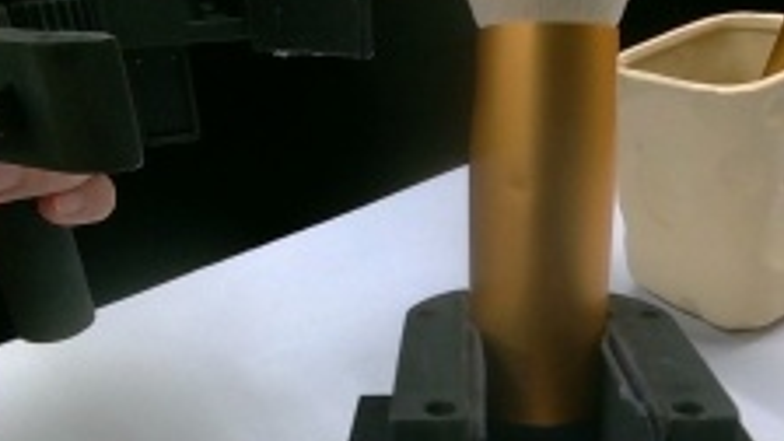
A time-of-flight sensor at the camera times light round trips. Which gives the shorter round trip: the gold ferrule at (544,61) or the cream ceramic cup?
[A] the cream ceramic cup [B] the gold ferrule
[B]
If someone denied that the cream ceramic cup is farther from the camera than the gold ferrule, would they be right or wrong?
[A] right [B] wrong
[B]
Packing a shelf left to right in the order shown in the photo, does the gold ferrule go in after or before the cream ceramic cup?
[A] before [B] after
[A]
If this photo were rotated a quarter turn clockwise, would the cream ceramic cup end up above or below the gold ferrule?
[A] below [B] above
[A]
